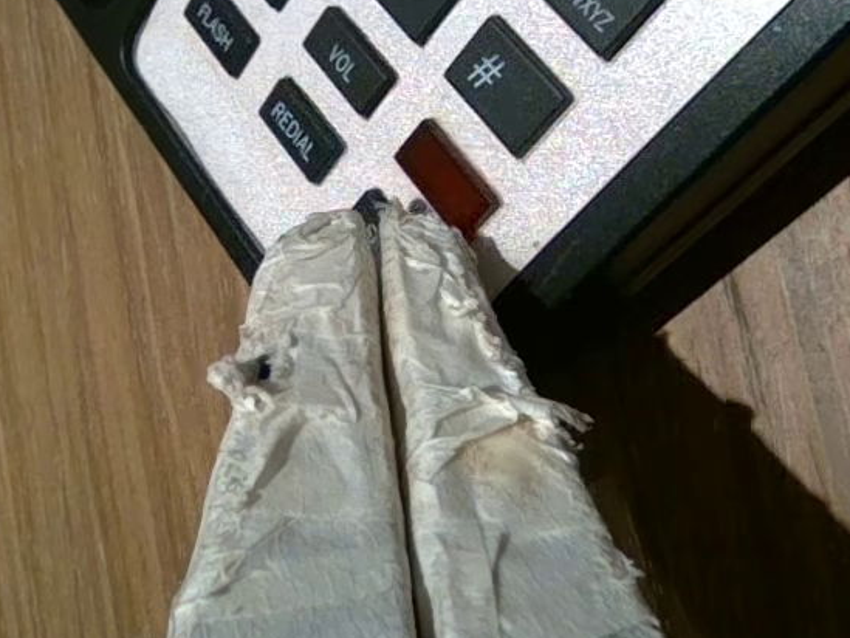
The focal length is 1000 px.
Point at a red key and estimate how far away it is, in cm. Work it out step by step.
Position in the image: (446, 177)
Opposite edges: (410, 136), (484, 224)
Span in the image = √((484 − 410)² + (224 − 136)²) = 115 px
Actual span ≈ 1.6 cm
Depth = focal length × actual span / span in the image = 1000 × 1.6 / 115 = 13.9 cm
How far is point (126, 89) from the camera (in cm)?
17.2
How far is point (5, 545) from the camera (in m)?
0.24
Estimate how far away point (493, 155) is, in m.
0.13
